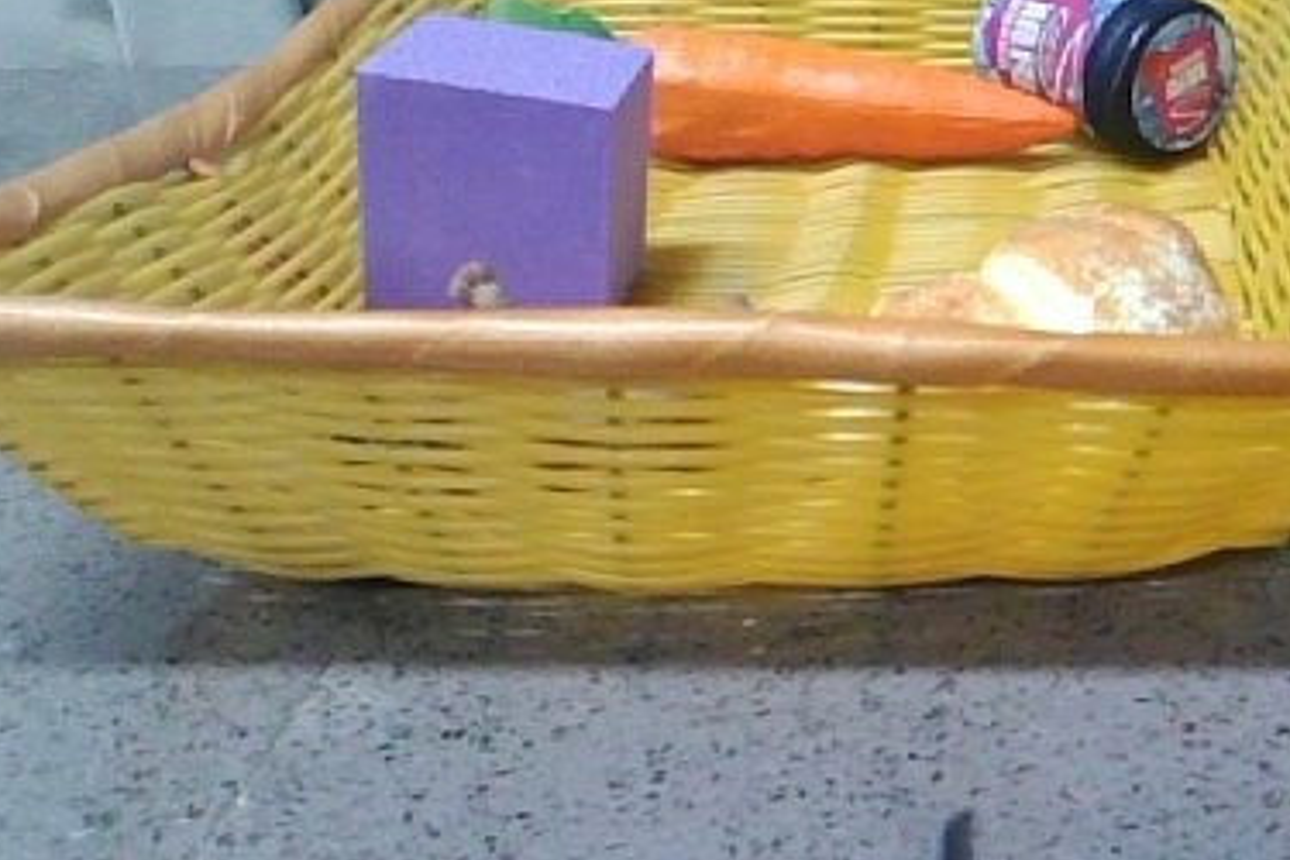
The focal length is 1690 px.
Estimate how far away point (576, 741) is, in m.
0.276
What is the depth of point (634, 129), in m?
0.419
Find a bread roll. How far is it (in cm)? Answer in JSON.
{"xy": [1095, 276], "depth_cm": 30.4}
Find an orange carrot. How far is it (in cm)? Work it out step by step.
Location: (844, 98)
Edges: (853, 49), (853, 159)
Size in pixels = 159 - 49 = 110 px
True size ≈ 3.3 cm
Distance from the camera = focal length · true size / size in pixels = 1690 · 3.3 / 110 = 50.7 cm
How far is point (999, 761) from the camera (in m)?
0.268
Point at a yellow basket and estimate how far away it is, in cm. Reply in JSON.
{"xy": [706, 452], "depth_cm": 27.1}
